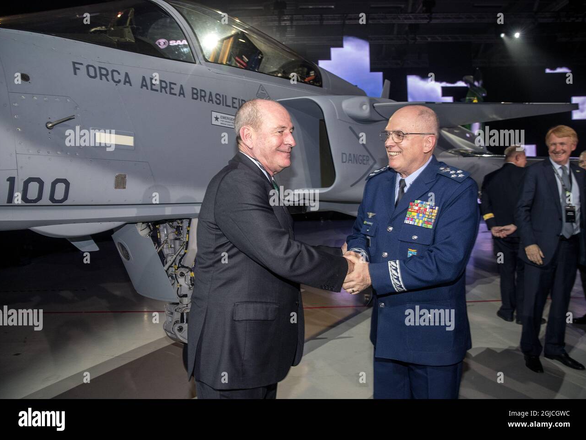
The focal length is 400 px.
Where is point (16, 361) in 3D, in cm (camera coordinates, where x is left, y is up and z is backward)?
(241, -123, -353)

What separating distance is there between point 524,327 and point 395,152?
2.45 metres

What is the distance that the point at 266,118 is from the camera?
1.73 m

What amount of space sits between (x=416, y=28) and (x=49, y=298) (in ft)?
45.7

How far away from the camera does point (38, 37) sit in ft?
7.84

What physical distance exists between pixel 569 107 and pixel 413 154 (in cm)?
361

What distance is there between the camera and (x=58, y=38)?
2.48 m

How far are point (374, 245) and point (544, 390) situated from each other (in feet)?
6.98

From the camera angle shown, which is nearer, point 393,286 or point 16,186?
point 393,286

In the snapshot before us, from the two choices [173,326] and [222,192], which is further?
[173,326]

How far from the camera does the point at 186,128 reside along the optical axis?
299 cm

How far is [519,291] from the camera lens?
434 cm

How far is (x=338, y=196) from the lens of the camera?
3.94m

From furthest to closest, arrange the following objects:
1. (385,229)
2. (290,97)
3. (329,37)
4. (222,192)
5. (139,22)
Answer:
(329,37) → (290,97) → (139,22) → (385,229) → (222,192)

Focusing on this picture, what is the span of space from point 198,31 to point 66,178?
1681mm

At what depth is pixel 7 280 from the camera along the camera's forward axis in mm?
6619

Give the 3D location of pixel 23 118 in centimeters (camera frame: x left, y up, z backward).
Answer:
(149, 56, -223)

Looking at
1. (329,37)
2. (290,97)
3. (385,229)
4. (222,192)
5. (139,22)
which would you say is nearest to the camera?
(222,192)

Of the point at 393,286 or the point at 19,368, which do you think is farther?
the point at 19,368

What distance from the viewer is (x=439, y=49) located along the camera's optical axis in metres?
14.5

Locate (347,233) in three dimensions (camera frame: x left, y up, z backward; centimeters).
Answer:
(-168, -42, -1239)

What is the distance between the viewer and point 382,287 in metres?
1.73

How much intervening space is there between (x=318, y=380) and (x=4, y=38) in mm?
3029
